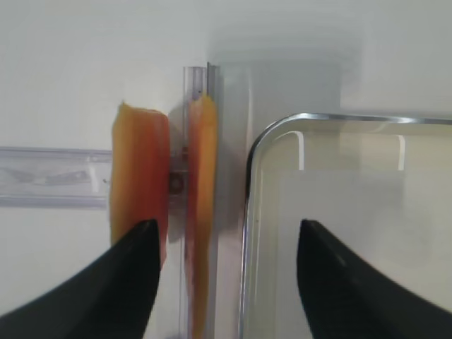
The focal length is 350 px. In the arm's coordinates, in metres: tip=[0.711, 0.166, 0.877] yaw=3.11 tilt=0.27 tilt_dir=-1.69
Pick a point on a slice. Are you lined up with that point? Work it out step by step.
Slice: pixel (140, 169)
Where the gripper would land: (223, 186)
Offset right in the image ≈ -0.032 m
Offset up in the image ≈ 0.023 m
Image right, in the arm's axes = (cos(yaw), sin(yaw)) = (cos(3.11), sin(3.11)) = (-1.000, 0.032)
Image up, in the arm's axes = (-sin(yaw), cos(yaw)) = (-0.032, -1.000)
Move = offset right × image right + offset up × image up = -0.032 × (-1.000, 0.032) + 0.023 × (-0.032, -1.000) = (0.031, -0.024) m
Goal = tip + move = (0.711, 0.166) + (0.031, -0.024) = (0.742, 0.142) m
Distance to move = √(0.031² + (-0.024)²) = 0.039 m
Lined up (within 0.02 m)? 0.039 ≥ 0.02, so no
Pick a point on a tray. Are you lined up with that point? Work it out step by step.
Tray: pixel (371, 176)
Where the gripper would land: (223, 186)
Offset right in the image ≈ 0.088 m
Offset up in the image ≈ 0.005 m
Image right, in the arm's axes = (cos(yaw), sin(yaw)) = (cos(3.11), sin(3.11)) = (-1.000, 0.032)
Image up, in the arm's axes = (-sin(yaw), cos(yaw)) = (-0.032, -1.000)
Move = offset right × image right + offset up × image up = 0.088 × (-1.000, 0.032) + 0.005 × (-0.032, -1.000) = (-0.088, -0.002) m
Goal = tip + move = (0.711, 0.166) + (-0.088, -0.002) = (0.623, 0.164) m
Distance to move = √((-0.088)² + (-0.002)²) = 0.088 m
Lined up (within 0.02 m)? 0.088 ≥ 0.02, so no
